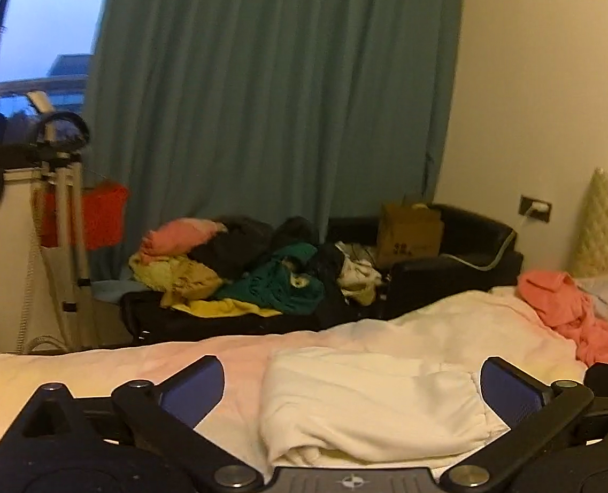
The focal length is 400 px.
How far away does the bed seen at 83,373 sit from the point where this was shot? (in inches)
Depth: 23.2 in.
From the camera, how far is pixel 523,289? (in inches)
The camera is 36.7 in from pixel 523,289.
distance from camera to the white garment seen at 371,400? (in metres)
Estimated at 0.620 m.
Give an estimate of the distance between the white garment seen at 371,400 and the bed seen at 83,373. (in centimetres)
Best guess: 50.0 cm.
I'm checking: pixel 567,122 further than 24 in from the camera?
yes
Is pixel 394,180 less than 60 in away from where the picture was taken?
no
